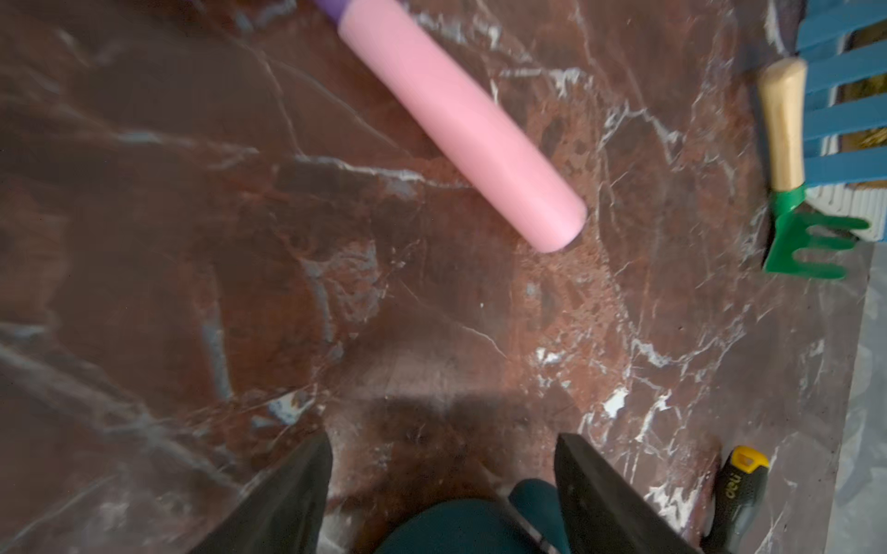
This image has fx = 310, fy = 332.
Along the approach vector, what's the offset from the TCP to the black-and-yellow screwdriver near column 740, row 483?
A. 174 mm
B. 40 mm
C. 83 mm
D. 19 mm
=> C.
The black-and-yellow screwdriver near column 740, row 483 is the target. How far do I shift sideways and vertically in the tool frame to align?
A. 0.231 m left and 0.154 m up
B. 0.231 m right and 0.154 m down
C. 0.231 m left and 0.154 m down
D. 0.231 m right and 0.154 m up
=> B.
